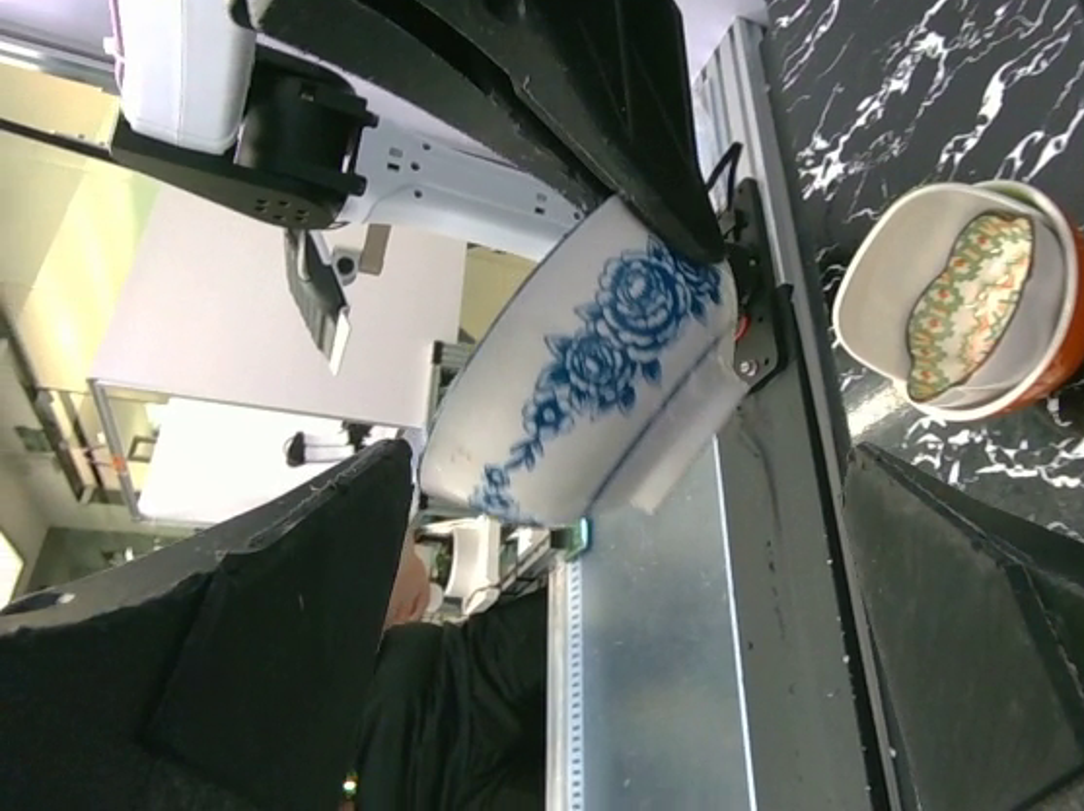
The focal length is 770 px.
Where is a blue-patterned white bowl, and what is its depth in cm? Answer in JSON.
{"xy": [598, 384], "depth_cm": 18.3}
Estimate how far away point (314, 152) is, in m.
0.474
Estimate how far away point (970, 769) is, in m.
0.091
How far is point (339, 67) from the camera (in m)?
0.181
